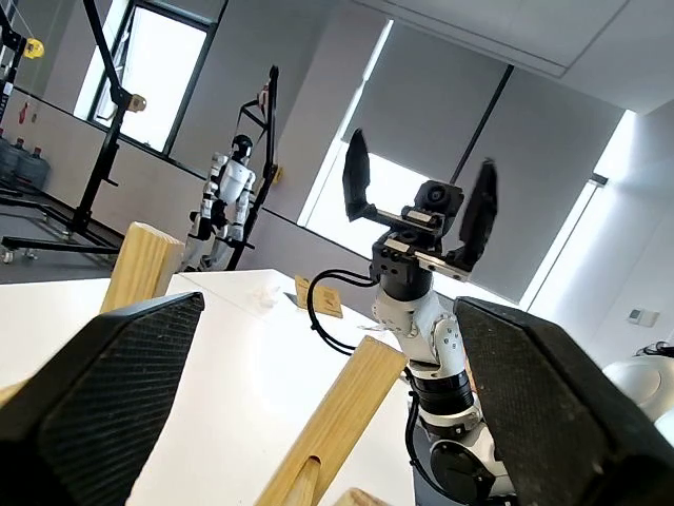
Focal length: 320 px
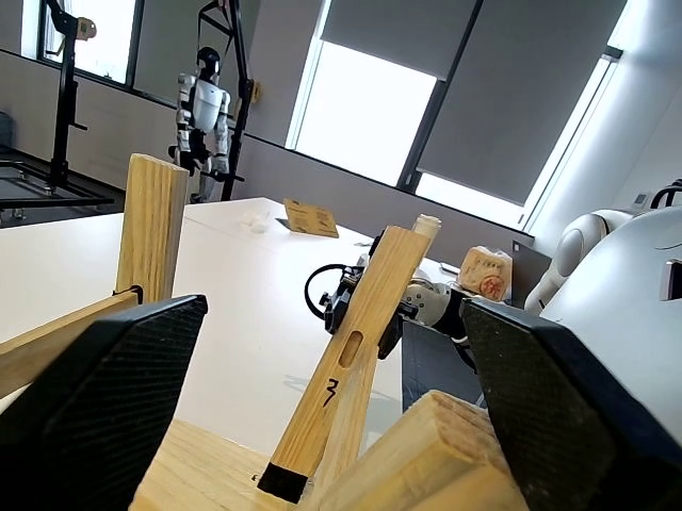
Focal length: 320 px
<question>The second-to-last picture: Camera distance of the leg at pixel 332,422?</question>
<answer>157 mm.</answer>
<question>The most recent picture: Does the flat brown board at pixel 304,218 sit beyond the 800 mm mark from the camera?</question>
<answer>Yes.</answer>
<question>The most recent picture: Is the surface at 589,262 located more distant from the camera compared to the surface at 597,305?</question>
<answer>Yes.</answer>
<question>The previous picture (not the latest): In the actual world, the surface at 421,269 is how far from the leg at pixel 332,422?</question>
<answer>146 mm.</answer>
